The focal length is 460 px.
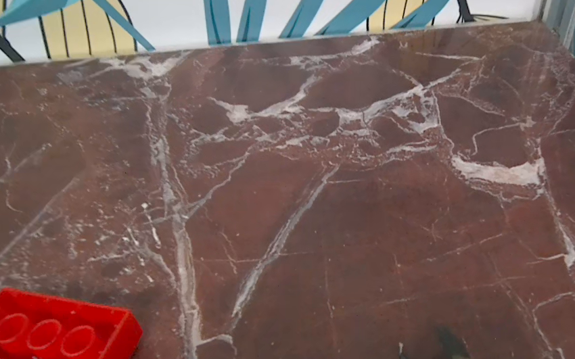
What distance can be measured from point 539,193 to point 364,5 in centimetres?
26.8

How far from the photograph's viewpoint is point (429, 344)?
8.78 inches

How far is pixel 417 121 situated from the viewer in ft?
1.12

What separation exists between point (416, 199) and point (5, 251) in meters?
0.24

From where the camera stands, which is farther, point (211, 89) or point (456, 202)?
point (211, 89)

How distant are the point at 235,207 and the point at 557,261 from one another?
199mm

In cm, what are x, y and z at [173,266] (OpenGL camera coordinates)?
(-5.9, -4.5, -28.1)

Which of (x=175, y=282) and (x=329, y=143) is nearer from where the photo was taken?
(x=175, y=282)

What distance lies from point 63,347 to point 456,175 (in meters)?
0.23

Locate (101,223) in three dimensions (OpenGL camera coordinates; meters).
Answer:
(-0.106, -0.024, -0.311)

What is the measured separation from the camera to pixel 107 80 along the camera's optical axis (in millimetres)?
420

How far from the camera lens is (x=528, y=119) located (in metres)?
0.33

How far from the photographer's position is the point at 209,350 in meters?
0.24

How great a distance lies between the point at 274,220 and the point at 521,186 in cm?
16.4

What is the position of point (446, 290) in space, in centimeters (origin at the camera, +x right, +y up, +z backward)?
(8.8, -5.7, -24.1)

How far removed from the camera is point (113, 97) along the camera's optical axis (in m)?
0.40

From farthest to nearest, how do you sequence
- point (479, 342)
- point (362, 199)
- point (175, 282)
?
point (362, 199) > point (175, 282) > point (479, 342)

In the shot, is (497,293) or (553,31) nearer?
(497,293)

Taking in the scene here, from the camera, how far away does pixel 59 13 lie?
1.510 ft

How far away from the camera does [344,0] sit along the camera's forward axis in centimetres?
45.4

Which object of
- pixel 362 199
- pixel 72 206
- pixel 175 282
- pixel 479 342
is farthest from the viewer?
pixel 72 206

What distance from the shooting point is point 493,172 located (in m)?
0.29

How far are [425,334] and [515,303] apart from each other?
53mm
